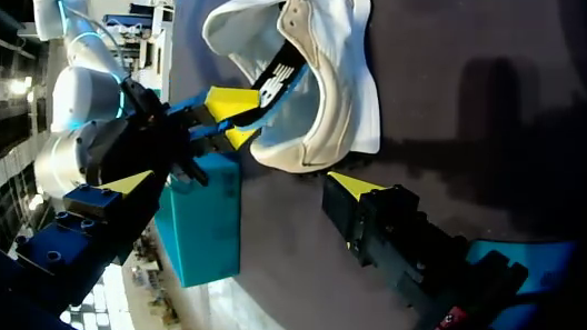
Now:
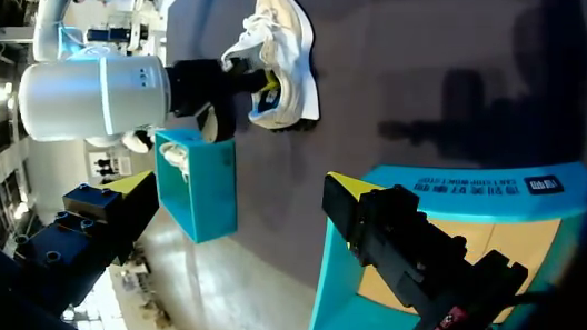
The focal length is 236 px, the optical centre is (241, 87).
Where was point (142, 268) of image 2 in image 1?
[154, 265]
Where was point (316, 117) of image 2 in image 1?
[375, 149]
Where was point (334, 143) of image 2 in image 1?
hidden
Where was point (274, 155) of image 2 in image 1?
[296, 195]
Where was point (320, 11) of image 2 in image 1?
out of view
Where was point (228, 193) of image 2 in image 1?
[230, 231]
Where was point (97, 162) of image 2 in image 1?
hidden
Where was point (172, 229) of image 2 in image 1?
hidden
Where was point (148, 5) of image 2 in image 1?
out of view
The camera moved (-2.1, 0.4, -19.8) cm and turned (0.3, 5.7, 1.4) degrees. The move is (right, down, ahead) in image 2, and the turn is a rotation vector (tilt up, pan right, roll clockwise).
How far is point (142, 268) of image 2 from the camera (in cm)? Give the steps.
Match in image 1: (154, 265)
Lens distortion: too large to triangulate
Depth by eye ≈ 607.4 cm
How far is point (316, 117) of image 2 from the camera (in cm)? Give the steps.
Match in image 1: (375, 149)
Lens distortion: too large to triangulate
Depth by eye ≈ 40.9 cm
